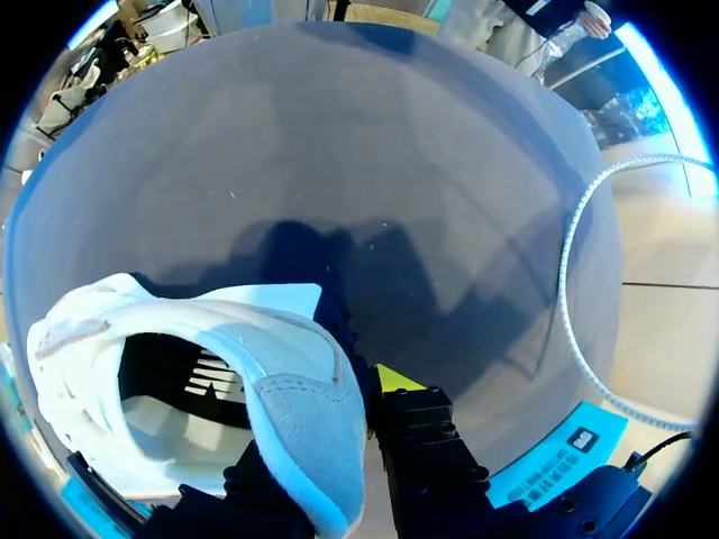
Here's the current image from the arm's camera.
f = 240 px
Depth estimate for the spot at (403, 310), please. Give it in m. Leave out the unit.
0.177
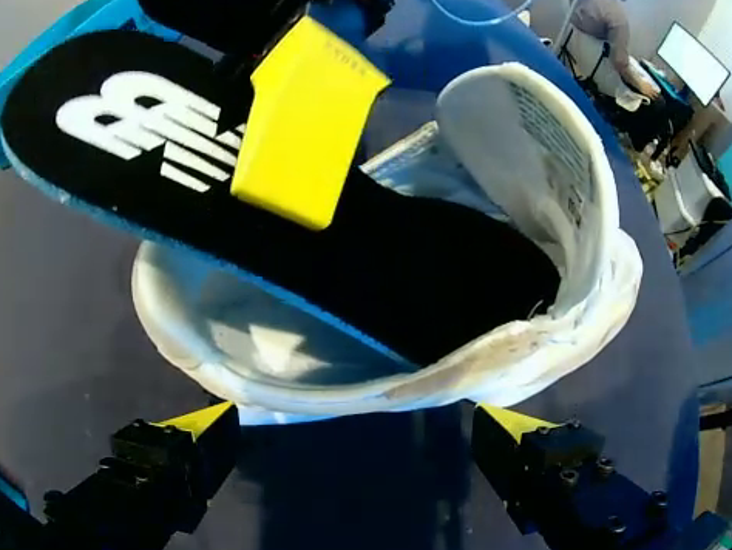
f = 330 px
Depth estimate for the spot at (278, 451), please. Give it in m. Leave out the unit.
0.163
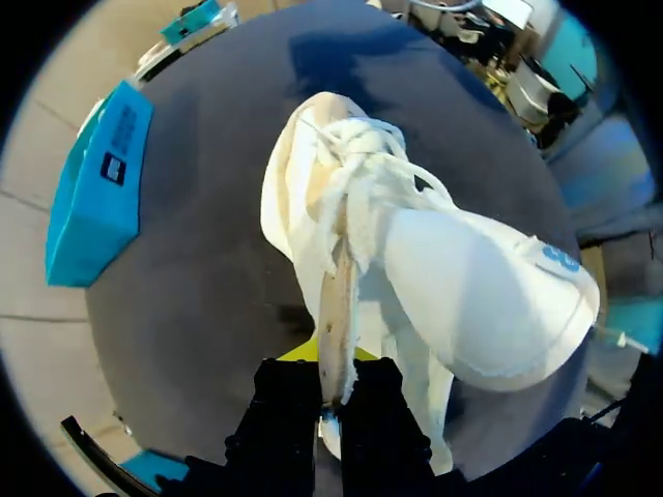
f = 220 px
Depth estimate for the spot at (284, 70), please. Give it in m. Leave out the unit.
0.269
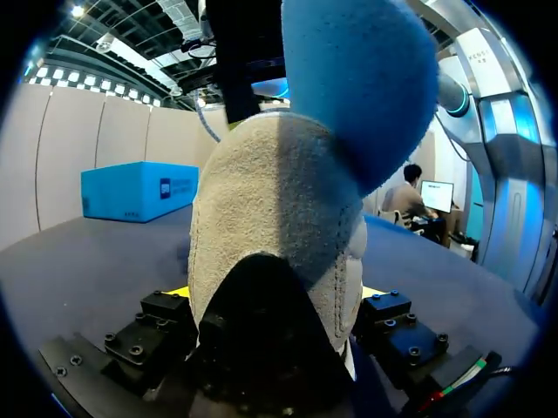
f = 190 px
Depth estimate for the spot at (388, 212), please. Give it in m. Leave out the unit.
1.665
